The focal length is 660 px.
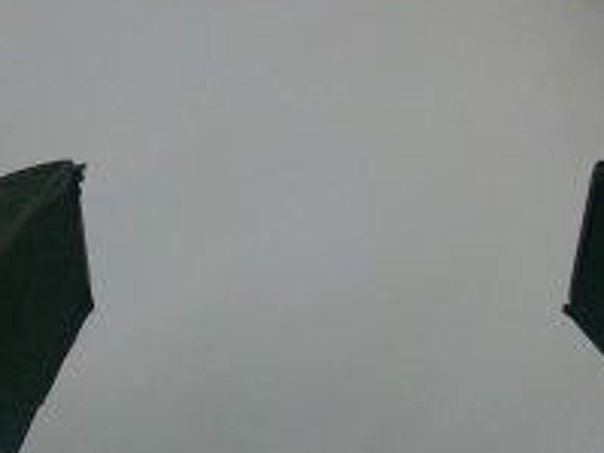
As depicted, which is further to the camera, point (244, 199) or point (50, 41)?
point (50, 41)

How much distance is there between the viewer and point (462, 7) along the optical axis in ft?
1.213

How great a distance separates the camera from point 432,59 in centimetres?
33.7

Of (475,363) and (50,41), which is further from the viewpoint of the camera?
(50,41)

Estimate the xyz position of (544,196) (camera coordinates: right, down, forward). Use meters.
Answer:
(0.102, -0.013, 0.279)

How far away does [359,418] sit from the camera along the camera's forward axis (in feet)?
0.691

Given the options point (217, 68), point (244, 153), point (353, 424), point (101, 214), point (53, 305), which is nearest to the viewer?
point (53, 305)

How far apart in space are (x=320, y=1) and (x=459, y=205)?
15.8cm

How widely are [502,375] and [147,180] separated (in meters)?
0.157

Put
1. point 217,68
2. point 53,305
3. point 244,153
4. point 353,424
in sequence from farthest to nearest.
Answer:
point 217,68, point 244,153, point 353,424, point 53,305

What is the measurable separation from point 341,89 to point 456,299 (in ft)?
0.410

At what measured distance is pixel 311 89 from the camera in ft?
1.038

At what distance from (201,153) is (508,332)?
144 millimetres

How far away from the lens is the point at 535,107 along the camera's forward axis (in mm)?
316

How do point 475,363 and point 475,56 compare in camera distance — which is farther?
point 475,56

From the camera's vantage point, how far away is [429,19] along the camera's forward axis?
14.15 inches

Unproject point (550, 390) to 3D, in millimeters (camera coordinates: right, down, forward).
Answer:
(83, 55, 221)

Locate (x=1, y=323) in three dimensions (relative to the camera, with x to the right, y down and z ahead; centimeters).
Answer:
(-3.6, 1.2, 7.8)

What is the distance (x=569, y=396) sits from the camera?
0.720 feet

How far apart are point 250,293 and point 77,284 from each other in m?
0.143

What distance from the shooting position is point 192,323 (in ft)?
0.754

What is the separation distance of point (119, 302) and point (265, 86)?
133 millimetres

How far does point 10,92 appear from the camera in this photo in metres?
0.304
